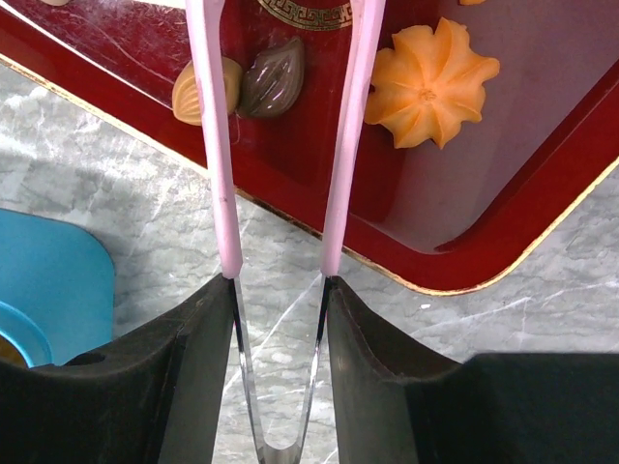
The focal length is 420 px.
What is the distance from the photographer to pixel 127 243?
177 millimetres

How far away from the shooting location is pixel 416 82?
13.8 cm

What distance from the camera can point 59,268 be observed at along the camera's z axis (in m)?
0.153

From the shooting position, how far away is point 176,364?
7.6 centimetres

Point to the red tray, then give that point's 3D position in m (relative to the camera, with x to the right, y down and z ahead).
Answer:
(554, 126), at (0.090, -0.039, 0.157)

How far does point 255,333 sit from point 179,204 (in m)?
0.073

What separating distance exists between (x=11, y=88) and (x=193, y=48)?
87mm

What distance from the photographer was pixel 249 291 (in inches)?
7.46

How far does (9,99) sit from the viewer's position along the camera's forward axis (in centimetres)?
15.0

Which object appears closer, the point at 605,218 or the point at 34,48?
the point at 34,48

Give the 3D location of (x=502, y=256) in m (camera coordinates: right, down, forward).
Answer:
(0.074, 0.009, 0.163)

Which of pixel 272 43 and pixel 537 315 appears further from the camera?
pixel 537 315

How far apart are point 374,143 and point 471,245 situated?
5.9 centimetres

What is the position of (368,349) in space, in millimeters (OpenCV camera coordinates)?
(11, 22, 80)

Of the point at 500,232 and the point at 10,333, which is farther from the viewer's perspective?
the point at 500,232

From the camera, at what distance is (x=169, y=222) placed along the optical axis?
17.4 cm

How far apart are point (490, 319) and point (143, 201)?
164 millimetres

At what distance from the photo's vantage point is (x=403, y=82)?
5.46 inches
